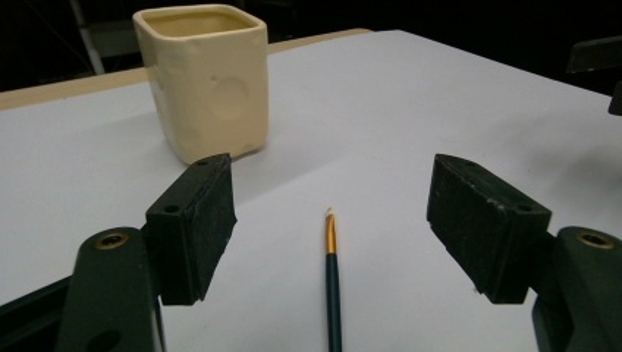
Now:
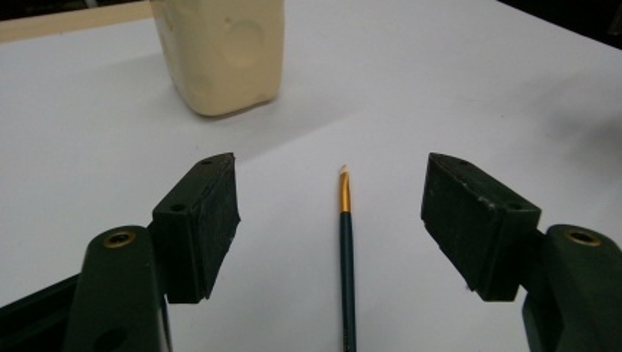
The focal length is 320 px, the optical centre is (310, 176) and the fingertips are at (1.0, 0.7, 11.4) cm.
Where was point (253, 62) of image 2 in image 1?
[239, 114]
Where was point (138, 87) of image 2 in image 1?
[132, 143]
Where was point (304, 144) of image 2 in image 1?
[291, 189]
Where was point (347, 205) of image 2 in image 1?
[333, 247]
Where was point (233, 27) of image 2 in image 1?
[220, 83]
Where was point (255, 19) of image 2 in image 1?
[240, 77]
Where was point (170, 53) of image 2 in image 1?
[163, 110]
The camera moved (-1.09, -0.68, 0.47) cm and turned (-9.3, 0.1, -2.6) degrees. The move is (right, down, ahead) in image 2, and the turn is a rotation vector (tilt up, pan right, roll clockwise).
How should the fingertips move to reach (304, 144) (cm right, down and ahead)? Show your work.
Same point in image 1: (291, 189)
Lens distortion: small
With the camera's turn undone = (291, 189) rotated by (9.3, -0.1, 2.6) degrees = (291, 136)
Shift in x = 291 - 304 = -13 px
Pixels from centre = 291 - 310 = -19 px
Depth = (focal length * move right - pixels from centre * move ahead) / shift = (320 * (-1.09) - (-19) * 0.47) / (-13) = (-348.8 - (-8.93)) / (-13) = -339.87 / (-13) = 26.1 cm
Right of the camera = (x - centre x) * depth / focal length = (304 - 310) * 26.1 / 320 = -0.5 cm
Down from the camera = (y - centre y) * depth / focal length = (144 - 176) * 26.1 / 320 = -2.6 cm
Offset = (right, down, depth) - fingertips = (-0.5, -2.6, 26.1) - (1.0, 0.7, 11.4) = (-1.5, -3.3, 14.7) cm
Is that point where the fingertips would close? no
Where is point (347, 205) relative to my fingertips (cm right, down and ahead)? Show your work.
Same point in image 1: (333, 247)
Lens distortion: small
With the camera's turn undone = (333, 247) rotated by (9.3, -0.1, 2.6) degrees = (330, 195)
Shift in x = 330 - 347 = -17 px
Pixels from centre = 330 - 310 = 20 px
Depth = (focal length * move right - pixels from centre * move ahead) / shift = (320 * (-1.09) - 20 * 0.47) / (-17) = (-348.8 - 9.4) / (-17) = -358.2 / (-17) = 21.1 cm
Right of the camera = (x - centre x) * depth / focal length = (347 - 310) * 21.1 / 320 = 2.4 cm
Down from the camera = (y - centre y) * depth / focal length = (205 - 176) * 21.1 / 320 = 1.9 cm
Offset = (right, down, depth) - fingertips = (2.4, 1.9, 21.1) - (1.0, 0.7, 11.4) = (1.4, 1.2, 9.7) cm
Is that point where the fingertips would close? no
